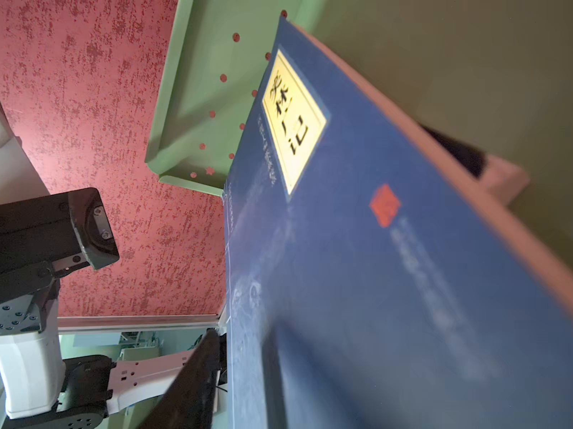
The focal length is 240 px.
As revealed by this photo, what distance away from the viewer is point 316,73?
0.307ft

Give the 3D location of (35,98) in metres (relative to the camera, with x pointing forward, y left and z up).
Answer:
(0.412, 0.470, 0.204)

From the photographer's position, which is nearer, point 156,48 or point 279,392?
point 279,392

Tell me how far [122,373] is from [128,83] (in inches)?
20.80

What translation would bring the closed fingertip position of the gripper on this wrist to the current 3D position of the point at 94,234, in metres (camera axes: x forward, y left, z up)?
(0.089, 0.150, 0.034)

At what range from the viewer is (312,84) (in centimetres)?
9.5

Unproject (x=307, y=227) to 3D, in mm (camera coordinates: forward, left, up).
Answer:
(83, -7, -4)

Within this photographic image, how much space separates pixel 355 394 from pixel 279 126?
106mm

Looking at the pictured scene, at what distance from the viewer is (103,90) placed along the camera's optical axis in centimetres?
45.0

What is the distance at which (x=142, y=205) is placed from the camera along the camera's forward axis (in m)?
0.592

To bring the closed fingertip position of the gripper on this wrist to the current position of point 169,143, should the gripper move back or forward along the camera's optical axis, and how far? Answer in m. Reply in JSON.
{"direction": "forward", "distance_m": 0.113}

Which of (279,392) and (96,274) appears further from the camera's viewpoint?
(96,274)

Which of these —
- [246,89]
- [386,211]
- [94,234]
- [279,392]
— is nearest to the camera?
[386,211]

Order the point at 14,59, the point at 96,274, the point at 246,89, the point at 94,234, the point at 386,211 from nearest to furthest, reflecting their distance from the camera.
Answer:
the point at 386,211
the point at 94,234
the point at 246,89
the point at 14,59
the point at 96,274

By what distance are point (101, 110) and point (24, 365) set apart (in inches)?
16.64

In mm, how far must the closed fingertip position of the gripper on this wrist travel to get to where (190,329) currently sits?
901

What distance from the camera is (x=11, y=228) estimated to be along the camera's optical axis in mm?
173

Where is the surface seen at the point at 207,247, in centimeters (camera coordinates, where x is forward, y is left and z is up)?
(74.1, 25.0, -9.6)

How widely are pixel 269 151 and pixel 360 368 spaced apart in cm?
10.1

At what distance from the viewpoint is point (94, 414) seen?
371mm

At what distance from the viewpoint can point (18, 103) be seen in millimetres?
405

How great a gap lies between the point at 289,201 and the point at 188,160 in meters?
0.168

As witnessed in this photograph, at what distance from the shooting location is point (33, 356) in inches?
11.26

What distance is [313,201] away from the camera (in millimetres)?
82

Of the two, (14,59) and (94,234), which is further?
(14,59)

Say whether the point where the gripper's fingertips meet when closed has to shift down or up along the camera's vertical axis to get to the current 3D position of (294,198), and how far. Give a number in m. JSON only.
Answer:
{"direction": "up", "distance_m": 0.055}

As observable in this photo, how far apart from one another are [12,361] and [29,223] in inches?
9.08
